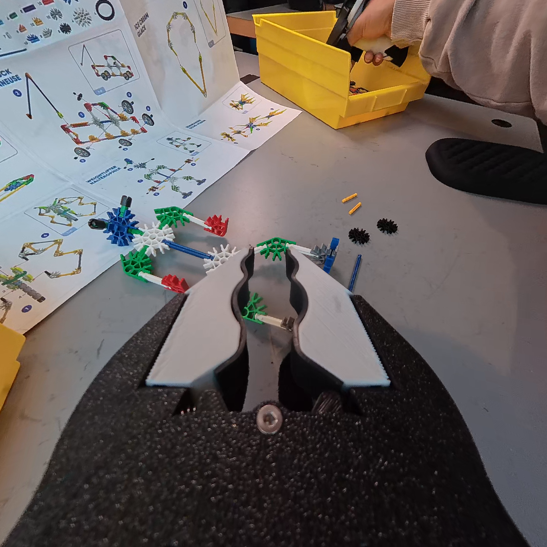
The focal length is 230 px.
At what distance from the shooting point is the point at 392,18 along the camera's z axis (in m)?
0.359

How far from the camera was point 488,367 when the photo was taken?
0.183 metres

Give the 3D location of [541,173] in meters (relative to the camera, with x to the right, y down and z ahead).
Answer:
(0.368, -0.138, 0.317)

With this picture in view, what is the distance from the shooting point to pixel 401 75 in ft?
1.474

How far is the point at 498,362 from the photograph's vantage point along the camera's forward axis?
0.186 m

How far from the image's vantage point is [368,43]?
40.9 cm

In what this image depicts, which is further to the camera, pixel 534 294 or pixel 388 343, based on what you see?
pixel 534 294

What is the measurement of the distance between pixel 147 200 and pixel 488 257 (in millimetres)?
395

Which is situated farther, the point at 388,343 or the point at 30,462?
the point at 30,462

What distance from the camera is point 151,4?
0.978 ft

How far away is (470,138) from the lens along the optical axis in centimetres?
41.4

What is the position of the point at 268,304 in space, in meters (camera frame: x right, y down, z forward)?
(-0.005, 0.028, 0.207)

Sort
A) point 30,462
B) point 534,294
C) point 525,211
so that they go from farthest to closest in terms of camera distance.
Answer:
point 525,211 > point 534,294 > point 30,462

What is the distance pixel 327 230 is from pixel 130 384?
9.45 inches

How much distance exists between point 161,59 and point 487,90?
48.2cm

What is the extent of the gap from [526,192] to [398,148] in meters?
0.180

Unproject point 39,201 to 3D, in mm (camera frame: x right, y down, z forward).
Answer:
(-268, -82, 262)

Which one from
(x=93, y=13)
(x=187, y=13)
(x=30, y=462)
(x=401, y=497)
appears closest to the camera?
(x=401, y=497)

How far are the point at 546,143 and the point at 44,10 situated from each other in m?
0.745

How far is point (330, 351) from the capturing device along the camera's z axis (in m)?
0.072

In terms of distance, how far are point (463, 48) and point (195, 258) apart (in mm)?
465

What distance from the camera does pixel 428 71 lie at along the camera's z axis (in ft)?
1.236

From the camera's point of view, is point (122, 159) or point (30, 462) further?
point (122, 159)
